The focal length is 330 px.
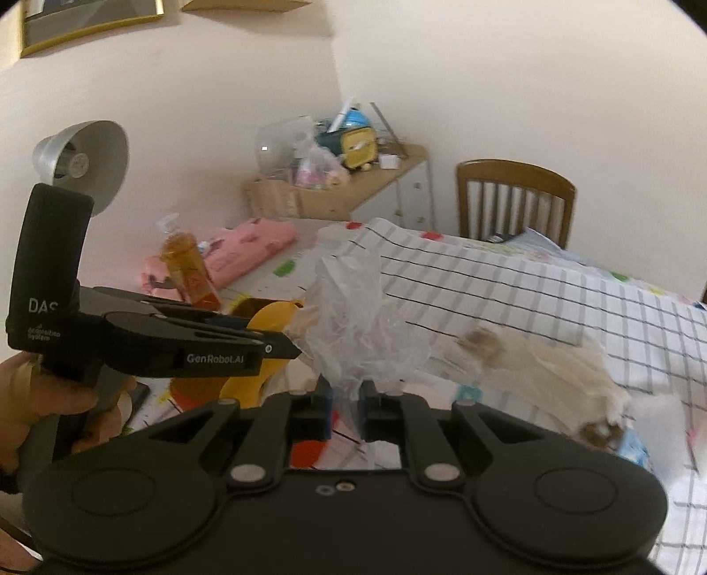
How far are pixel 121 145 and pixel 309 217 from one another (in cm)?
53.3

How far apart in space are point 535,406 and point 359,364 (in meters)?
0.276

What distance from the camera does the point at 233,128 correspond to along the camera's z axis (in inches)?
32.32

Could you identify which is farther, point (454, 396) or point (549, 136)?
point (549, 136)

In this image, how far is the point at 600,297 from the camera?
41.3cm

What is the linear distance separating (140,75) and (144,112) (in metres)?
0.104

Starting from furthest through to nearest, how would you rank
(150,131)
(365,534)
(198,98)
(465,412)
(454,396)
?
1. (198,98)
2. (150,131)
3. (454,396)
4. (465,412)
5. (365,534)

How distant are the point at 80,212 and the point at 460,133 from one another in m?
1.226

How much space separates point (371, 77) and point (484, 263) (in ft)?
3.232

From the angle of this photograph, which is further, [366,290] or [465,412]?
[366,290]

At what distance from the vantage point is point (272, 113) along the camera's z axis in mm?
922

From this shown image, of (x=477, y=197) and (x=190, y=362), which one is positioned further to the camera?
(x=477, y=197)

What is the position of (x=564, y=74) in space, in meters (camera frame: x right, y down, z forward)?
(0.707, -0.743, 0.700)

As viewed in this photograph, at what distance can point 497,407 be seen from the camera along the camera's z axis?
318 millimetres

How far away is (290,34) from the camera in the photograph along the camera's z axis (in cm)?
86.4

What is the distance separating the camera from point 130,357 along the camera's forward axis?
125mm

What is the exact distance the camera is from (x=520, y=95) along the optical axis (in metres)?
0.841

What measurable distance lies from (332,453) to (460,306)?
0.276 metres

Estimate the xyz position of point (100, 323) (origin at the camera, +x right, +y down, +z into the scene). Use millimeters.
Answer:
(-115, 10, 121)

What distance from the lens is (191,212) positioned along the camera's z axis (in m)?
0.788

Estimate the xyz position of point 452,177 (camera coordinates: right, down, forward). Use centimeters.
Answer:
(40.4, -48.4, 116.8)

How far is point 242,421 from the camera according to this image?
82 mm

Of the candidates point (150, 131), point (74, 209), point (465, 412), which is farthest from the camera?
point (150, 131)
